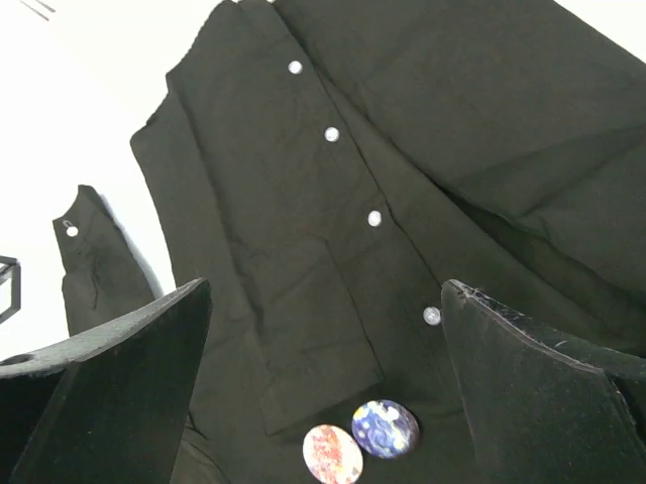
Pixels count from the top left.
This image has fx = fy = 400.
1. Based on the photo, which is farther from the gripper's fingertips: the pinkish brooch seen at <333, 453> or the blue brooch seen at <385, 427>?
The pinkish brooch
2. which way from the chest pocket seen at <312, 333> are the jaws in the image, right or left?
Right
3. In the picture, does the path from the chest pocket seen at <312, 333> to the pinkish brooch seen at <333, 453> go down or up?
Down
